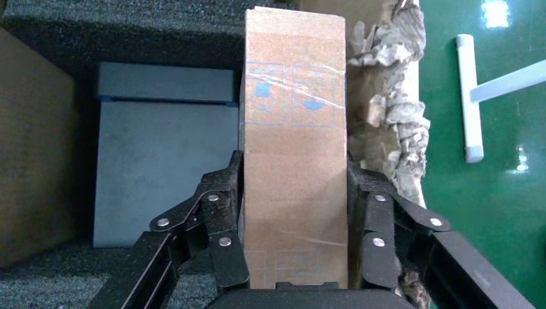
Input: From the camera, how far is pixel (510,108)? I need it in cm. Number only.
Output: 120.6
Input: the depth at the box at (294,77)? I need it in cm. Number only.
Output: 14.3
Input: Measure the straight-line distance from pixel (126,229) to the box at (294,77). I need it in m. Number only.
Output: 0.296
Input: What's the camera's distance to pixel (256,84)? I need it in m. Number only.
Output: 0.140
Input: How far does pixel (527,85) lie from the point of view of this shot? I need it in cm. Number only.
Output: 94.3
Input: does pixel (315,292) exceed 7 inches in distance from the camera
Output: no
